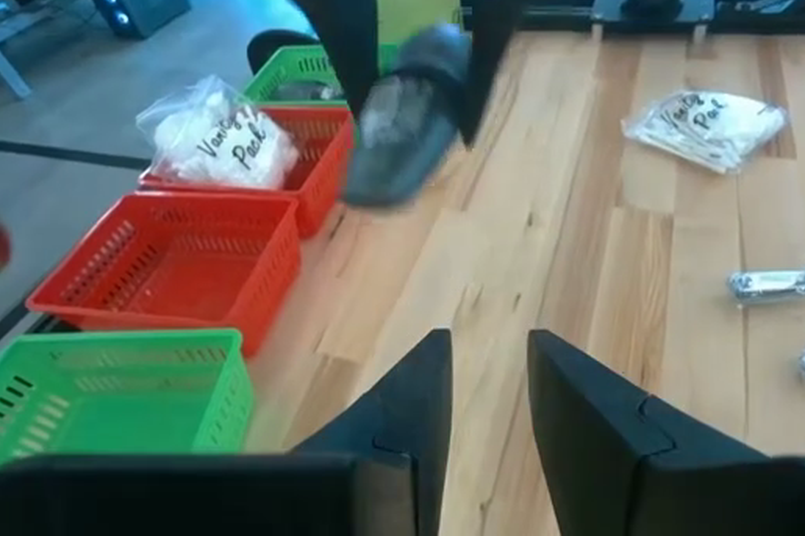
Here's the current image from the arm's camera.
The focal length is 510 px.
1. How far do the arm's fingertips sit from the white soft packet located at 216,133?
approx. 37.6 cm
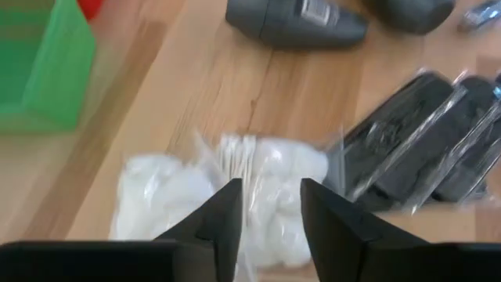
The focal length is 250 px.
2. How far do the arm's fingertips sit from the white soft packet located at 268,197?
approx. 5.0 cm
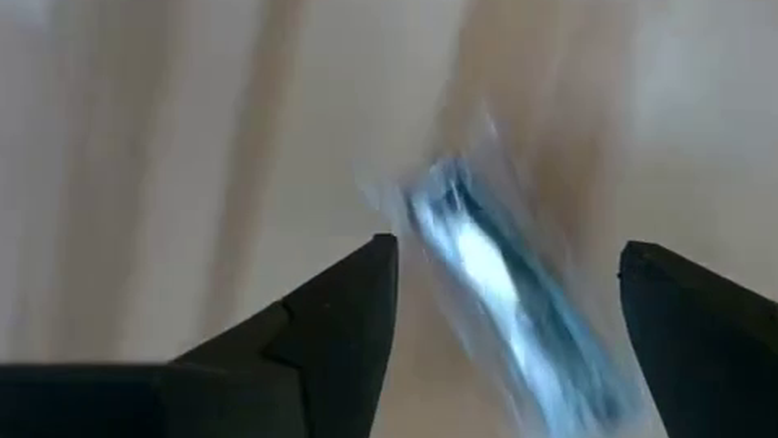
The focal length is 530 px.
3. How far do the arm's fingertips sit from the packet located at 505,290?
approx. 2.0 cm
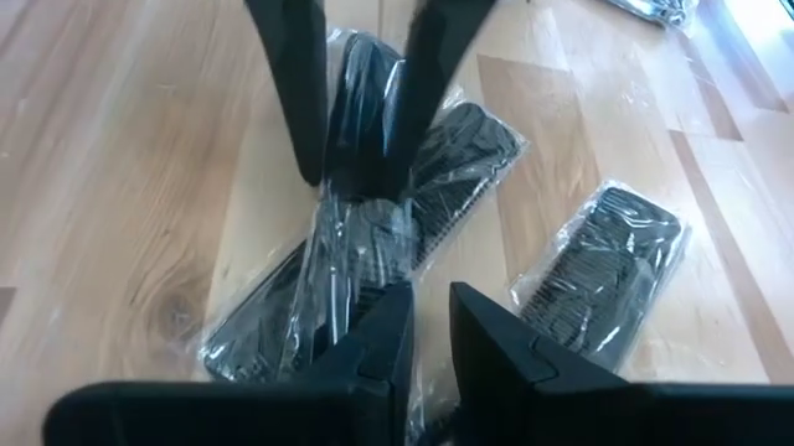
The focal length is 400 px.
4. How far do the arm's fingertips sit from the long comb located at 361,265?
approx. 2.3 cm
